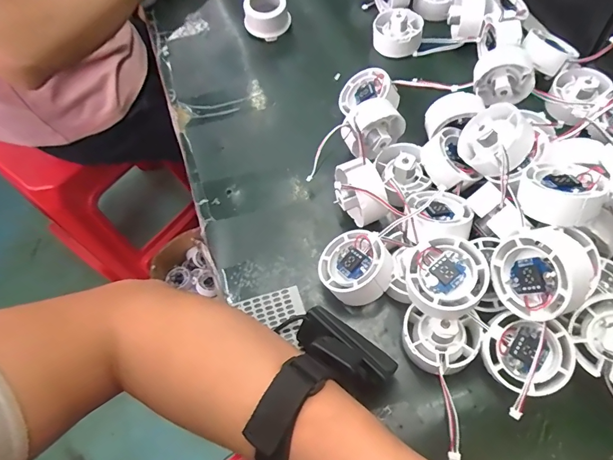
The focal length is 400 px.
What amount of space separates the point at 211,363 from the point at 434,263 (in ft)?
0.520

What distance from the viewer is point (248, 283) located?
334 mm

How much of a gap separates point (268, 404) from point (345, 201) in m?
0.166

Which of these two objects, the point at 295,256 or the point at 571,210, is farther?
the point at 295,256

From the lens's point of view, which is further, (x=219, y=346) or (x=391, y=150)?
(x=391, y=150)

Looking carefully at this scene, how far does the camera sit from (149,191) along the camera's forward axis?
1.439 metres

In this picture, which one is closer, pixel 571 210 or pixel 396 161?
pixel 571 210

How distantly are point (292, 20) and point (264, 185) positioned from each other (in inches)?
8.92

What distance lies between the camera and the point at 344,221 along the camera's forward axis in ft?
1.181

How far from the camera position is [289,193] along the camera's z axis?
376mm

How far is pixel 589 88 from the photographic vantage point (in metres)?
0.357

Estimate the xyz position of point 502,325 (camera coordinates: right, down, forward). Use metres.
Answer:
(0.132, 0.064, 0.259)

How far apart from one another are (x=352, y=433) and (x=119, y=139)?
2.434ft

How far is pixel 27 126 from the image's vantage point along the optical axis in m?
0.706

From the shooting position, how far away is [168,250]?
93.0cm

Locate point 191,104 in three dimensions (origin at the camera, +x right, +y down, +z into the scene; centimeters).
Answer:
(-12.3, -13.6, 43.7)

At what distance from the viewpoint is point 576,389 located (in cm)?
25.7

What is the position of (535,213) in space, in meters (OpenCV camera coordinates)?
(0.162, -0.011, 0.270)

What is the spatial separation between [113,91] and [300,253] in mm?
568

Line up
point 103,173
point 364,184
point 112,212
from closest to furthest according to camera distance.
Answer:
point 364,184 → point 103,173 → point 112,212

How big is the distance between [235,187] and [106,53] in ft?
1.580

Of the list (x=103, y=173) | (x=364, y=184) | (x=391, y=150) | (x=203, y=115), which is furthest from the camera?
(x=103, y=173)

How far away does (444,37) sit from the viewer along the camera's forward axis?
0.448m
